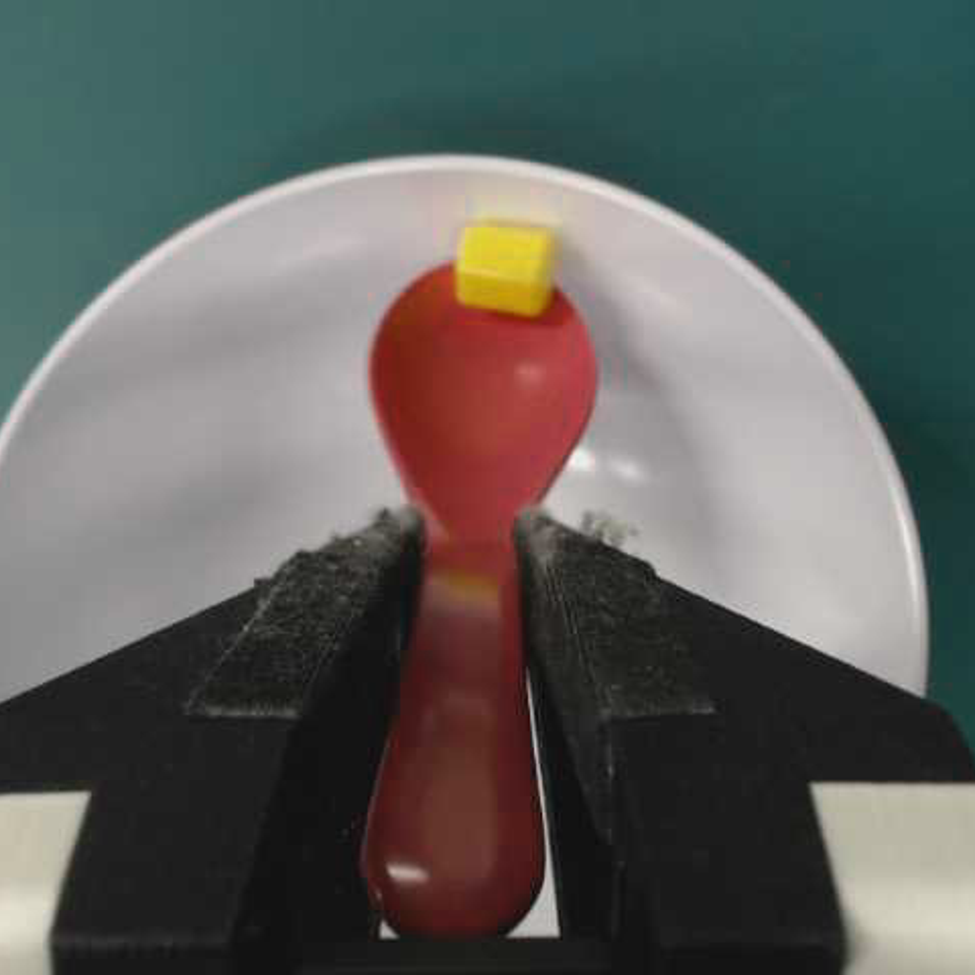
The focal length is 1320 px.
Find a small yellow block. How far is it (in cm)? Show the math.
Pixel: (504, 258)
Opposite edges: (501, 309), (507, 226)
Apparent span = √((507 - 501)² + (309 - 226)²) = 83 px
True span ≈ 1.2 cm
Depth = focal length × true span / apparent span = 1320 × 1.2 / 83 = 19.1 cm
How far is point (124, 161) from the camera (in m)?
0.30
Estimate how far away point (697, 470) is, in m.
0.24
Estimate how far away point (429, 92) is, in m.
0.30
